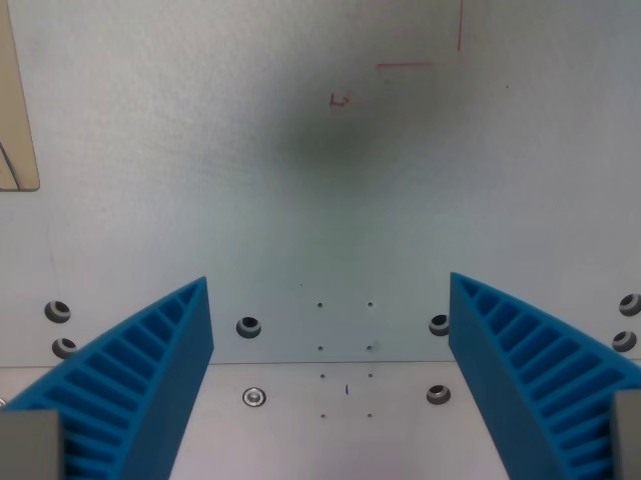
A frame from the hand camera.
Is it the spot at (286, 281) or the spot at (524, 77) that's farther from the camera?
The spot at (286, 281)
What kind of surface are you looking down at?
A pale, smooth surface with holes
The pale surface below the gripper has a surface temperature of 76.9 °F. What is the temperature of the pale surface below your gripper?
76.9 °F
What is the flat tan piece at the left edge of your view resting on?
The pale grey surface
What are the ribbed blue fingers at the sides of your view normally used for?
They are used for gripping and holding objects.
